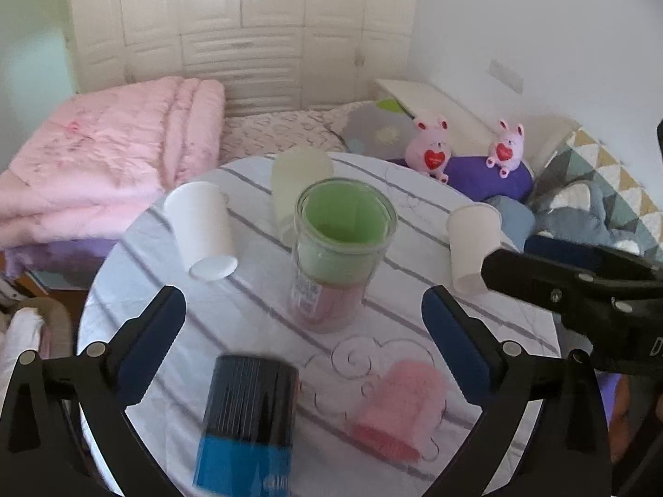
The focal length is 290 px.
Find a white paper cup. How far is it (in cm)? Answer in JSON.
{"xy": [195, 211], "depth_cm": 26.8}
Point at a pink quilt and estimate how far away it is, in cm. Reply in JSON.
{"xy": [113, 150], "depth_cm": 75.8}
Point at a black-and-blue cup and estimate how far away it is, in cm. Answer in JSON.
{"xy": [255, 385], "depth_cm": 15.7}
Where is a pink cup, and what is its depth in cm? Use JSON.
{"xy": [402, 415], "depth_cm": 14.3}
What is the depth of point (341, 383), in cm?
20.7
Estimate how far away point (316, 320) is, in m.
0.23
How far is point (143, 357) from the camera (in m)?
0.07
